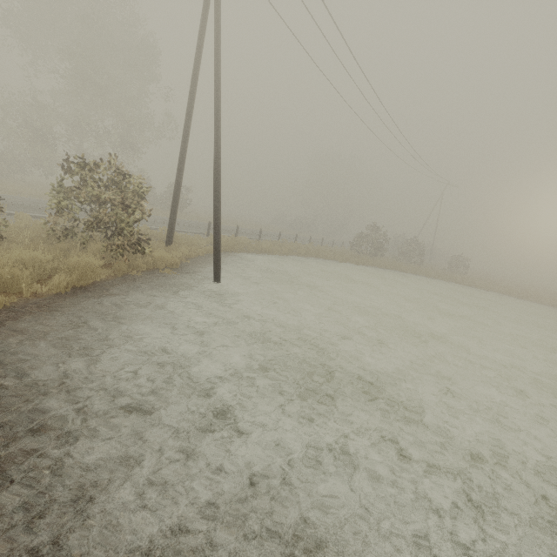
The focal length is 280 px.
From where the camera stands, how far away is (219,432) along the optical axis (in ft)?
11.4

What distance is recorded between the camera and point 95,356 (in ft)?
14.2

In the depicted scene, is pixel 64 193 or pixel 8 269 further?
pixel 64 193

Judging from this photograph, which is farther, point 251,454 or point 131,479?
point 251,454

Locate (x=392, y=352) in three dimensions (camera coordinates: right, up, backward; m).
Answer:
(3.02, -1.96, -7.41)

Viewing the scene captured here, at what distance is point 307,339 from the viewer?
688 cm

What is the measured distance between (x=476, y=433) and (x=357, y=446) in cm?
252

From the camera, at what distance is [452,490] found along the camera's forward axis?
3.49 metres

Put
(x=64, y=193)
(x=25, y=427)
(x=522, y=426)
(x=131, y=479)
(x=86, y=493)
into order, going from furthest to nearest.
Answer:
(x=64, y=193) > (x=522, y=426) > (x=25, y=427) > (x=131, y=479) > (x=86, y=493)

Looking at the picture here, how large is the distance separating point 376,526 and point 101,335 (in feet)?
15.9

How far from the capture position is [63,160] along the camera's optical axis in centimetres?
811

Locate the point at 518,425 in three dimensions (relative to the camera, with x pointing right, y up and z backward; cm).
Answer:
(460, -281, -534)

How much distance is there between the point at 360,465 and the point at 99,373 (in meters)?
3.76

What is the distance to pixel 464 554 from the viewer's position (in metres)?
2.76

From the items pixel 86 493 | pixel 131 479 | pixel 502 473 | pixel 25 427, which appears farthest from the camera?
pixel 502 473

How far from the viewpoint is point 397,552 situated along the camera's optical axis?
2.63 m

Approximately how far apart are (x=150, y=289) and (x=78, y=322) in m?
2.47

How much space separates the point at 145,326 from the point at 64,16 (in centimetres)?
3462

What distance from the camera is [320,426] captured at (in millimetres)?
4043

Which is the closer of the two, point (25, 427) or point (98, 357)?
point (25, 427)

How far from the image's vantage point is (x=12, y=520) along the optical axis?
2.18 meters

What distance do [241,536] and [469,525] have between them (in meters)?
2.57

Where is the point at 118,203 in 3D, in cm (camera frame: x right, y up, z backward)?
(-476, 224, -830)
